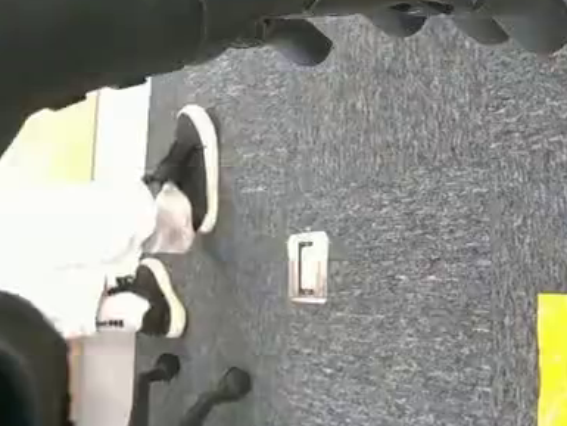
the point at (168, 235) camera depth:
144.3 cm
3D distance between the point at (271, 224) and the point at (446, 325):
47.4 cm
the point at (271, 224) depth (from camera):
119.2 cm
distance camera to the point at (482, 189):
75.5 cm
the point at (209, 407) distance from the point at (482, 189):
70.2 cm
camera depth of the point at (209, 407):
121.0 cm
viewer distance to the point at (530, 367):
67.5 cm
